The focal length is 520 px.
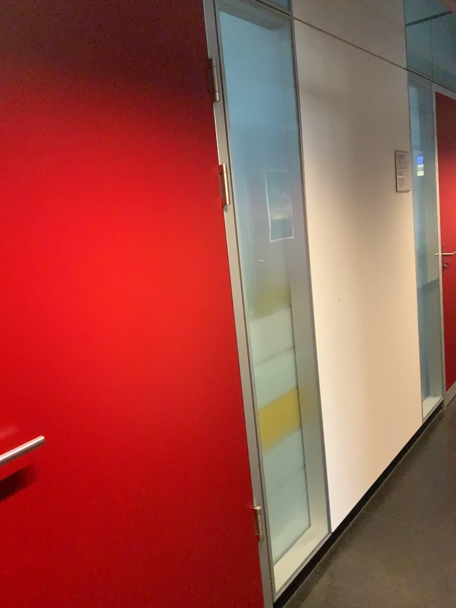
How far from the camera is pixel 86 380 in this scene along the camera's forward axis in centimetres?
122

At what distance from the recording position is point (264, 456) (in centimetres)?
203

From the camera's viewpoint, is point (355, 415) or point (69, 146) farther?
point (355, 415)

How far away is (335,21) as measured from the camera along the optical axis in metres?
2.18

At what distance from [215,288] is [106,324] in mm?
448

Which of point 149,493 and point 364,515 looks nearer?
point 149,493

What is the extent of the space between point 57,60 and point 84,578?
3.85ft

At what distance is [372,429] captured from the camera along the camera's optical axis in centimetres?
260

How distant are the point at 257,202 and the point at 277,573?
1428mm

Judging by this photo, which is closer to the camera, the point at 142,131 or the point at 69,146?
the point at 69,146

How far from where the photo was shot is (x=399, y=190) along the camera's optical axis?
9.31 feet

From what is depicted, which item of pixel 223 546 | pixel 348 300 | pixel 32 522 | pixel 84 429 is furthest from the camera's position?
pixel 348 300

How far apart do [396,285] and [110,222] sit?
196 centimetres

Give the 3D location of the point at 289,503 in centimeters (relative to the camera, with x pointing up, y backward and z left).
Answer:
(-81, -212, -25)

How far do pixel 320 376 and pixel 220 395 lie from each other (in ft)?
2.22

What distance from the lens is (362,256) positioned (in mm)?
2468

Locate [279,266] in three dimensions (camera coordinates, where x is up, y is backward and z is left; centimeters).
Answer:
(15, -205, -20)

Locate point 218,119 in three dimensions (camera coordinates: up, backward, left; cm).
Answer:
(56, -158, 3)

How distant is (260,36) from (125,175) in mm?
963

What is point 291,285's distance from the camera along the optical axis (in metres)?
2.05

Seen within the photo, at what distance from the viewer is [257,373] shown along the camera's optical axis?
1.97m

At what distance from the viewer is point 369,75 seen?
250 cm

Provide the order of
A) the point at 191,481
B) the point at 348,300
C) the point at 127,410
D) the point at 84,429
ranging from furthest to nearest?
the point at 348,300
the point at 191,481
the point at 127,410
the point at 84,429
